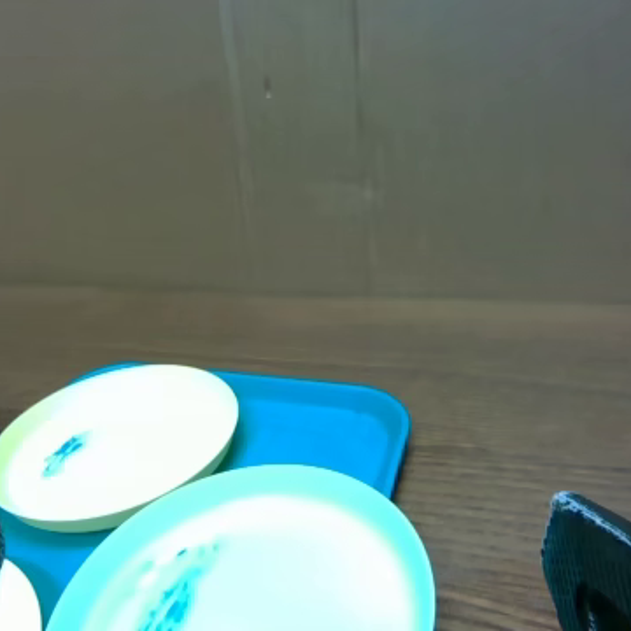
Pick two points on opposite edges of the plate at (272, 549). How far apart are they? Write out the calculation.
True span ~ 17.4 cm
Edge pixels: (99, 547), (423, 547)
Apparent span = 423 - 99 = 324 px
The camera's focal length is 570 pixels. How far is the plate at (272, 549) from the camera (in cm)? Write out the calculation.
Distance = focal length * true span / apparent span = 570 * 17.4 / 324 = 30.6 cm
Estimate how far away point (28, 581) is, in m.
0.32
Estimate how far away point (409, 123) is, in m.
0.55
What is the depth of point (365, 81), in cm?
55.1
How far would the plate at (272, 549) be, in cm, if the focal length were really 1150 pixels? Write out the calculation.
Distance = focal length * true span / apparent span = 1150 * 17.4 / 324 = 61.8 cm
